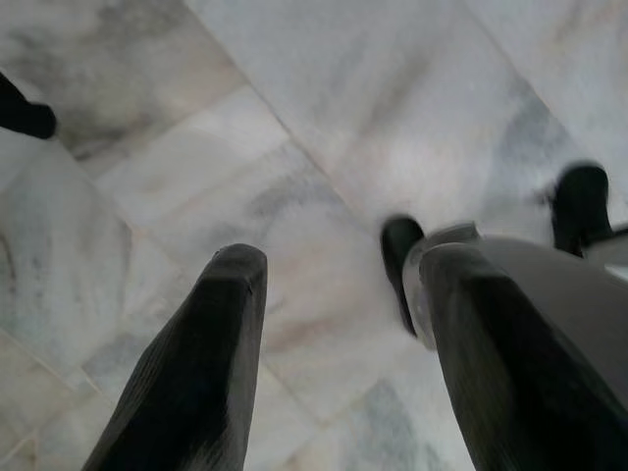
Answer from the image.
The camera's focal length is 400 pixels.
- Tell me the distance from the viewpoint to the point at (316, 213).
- 63.2 cm
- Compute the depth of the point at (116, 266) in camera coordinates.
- 67.1 cm
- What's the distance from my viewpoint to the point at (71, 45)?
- 64.4 cm
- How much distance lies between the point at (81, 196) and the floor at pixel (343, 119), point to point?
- 45.3 cm
